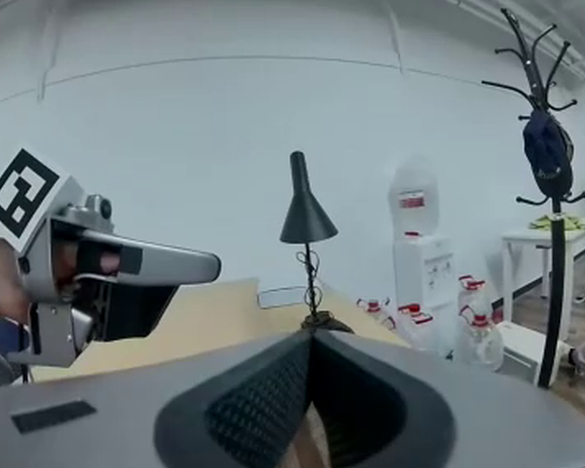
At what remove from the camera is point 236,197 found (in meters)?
1.41

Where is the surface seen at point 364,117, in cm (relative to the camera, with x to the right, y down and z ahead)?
(48.3, -79.7, 152.4)

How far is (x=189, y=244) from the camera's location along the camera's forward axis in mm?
1371

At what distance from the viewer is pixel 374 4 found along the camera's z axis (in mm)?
1510

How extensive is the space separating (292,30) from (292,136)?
82.4 centimetres

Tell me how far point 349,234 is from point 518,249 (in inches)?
74.93

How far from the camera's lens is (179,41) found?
128.0 cm

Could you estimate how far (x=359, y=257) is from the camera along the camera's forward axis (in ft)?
5.10

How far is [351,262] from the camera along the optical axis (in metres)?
1.54

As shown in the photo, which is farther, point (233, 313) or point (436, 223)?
point (436, 223)

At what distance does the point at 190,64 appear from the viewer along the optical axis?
4.288 feet

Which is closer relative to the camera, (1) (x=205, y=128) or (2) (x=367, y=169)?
(1) (x=205, y=128)

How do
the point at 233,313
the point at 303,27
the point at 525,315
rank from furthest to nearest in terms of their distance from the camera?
1. the point at 525,315
2. the point at 303,27
3. the point at 233,313

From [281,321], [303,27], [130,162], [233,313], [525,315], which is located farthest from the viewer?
[525,315]

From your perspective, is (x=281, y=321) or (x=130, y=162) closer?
(x=281, y=321)

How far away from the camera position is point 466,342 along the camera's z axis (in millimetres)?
991

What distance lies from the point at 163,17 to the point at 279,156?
4.281 feet

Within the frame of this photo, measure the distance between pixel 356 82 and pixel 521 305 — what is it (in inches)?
97.73

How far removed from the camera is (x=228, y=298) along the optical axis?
3.566ft

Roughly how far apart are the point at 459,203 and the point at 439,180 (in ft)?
0.89

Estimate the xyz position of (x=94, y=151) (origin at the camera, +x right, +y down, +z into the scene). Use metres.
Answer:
(-1.192, -0.464, 1.233)

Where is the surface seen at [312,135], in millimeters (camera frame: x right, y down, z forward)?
(117, -619, 1466)

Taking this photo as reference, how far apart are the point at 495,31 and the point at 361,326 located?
357.4 cm
